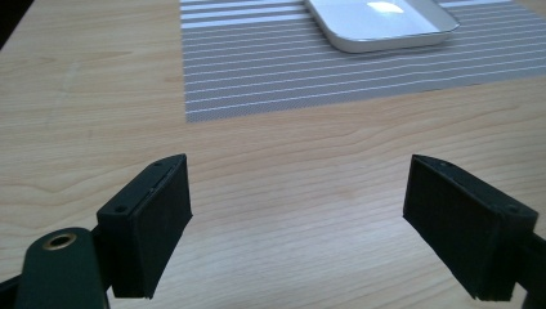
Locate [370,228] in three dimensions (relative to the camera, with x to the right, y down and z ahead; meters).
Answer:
(0.061, 0.047, 0.177)

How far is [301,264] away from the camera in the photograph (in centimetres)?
16.2

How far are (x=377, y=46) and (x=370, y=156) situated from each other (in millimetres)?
140

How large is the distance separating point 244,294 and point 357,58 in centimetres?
24.3

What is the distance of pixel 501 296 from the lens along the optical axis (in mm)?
69

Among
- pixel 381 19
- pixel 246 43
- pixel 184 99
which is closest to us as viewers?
pixel 184 99

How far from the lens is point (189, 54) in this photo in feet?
0.928

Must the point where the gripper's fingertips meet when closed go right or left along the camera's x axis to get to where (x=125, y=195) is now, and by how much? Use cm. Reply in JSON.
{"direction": "left", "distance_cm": 4.8}

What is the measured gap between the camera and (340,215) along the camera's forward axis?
0.181 meters

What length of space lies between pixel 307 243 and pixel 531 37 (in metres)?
0.371

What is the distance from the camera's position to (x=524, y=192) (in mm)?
195

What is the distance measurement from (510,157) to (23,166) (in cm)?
35.9

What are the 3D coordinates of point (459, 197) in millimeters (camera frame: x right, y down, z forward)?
(51, 12, 75)

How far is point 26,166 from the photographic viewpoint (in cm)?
19.5

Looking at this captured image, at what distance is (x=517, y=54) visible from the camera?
301 mm

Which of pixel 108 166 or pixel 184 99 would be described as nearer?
pixel 108 166

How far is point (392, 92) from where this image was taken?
10.10 inches

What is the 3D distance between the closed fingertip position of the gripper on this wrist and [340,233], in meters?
0.080

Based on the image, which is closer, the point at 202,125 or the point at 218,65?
the point at 202,125

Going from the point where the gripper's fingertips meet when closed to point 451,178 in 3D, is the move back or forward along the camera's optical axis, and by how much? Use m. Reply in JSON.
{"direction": "back", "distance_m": 0.034}

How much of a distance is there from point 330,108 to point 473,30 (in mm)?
237

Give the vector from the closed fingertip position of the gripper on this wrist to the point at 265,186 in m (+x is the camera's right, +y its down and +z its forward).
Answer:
(-0.015, 0.014, 0.079)

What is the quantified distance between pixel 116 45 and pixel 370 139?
270 mm

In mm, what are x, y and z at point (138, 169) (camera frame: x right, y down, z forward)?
(-95, 10, 197)

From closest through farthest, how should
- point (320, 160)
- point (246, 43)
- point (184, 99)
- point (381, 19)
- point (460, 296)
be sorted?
point (460, 296) < point (320, 160) < point (184, 99) < point (246, 43) < point (381, 19)

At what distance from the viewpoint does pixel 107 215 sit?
0.064 meters

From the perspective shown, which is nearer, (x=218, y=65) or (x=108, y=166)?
(x=108, y=166)
